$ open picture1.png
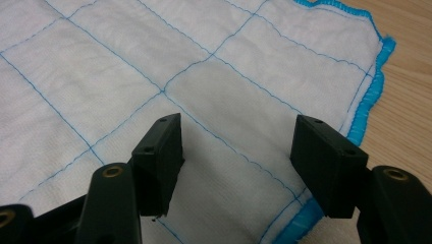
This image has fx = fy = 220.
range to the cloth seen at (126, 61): 136 mm.
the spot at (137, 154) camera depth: 63 mm.
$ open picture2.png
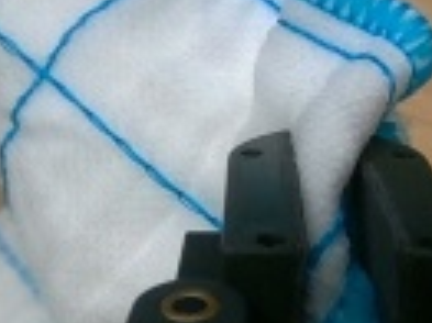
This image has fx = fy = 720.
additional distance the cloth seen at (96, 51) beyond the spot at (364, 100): 35 mm.
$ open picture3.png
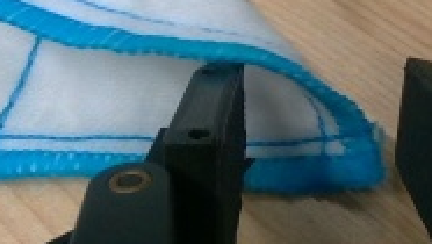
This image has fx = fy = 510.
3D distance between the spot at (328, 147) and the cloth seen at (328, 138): 2 mm.
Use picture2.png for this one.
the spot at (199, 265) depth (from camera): 84 mm.
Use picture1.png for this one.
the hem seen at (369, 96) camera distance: 127 mm.
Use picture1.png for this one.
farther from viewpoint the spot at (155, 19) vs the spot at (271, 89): The spot at (155, 19).
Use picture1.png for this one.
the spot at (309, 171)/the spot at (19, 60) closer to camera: The spot at (309, 171).
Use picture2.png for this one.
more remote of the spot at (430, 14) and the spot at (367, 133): The spot at (430, 14).
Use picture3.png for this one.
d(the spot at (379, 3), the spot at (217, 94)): 67 mm.
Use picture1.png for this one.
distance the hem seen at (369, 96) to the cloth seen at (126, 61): 146 mm.
